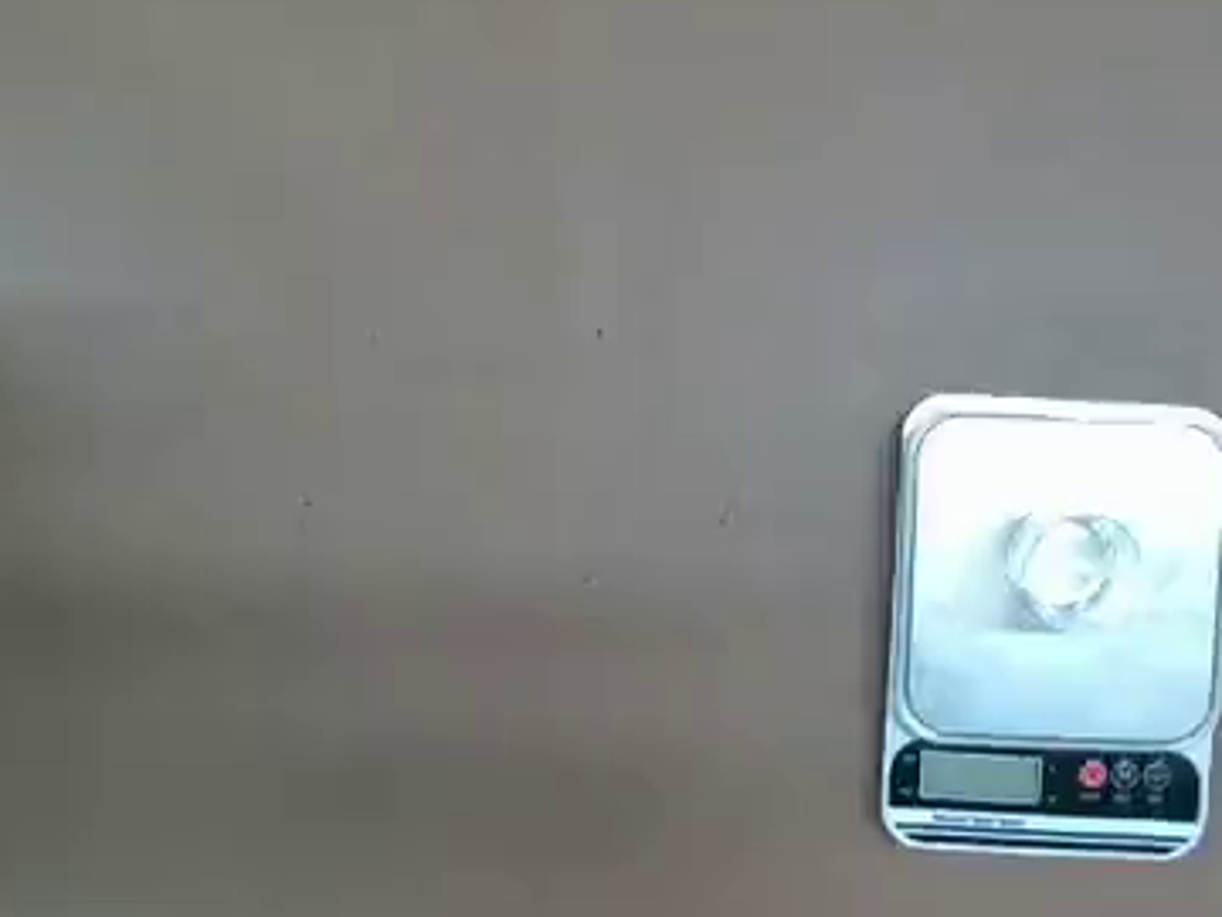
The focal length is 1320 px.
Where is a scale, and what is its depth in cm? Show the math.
Location: (1060, 704)
Edges: (1047, 852), (1067, 401)
Apparent size = √((1067 − 1047)² + (852 − 401)²) = 451 px
Actual size ≈ 20.2 cm
Distance = focal length × actual size ÷ apparent size = 1320 × 20.2 ÷ 451 = 59.1 cm
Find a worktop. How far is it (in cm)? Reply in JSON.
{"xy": [541, 854], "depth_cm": 61.0}
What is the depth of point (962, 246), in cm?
59.0
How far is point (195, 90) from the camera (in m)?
0.59
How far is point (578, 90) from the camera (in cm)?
58.5
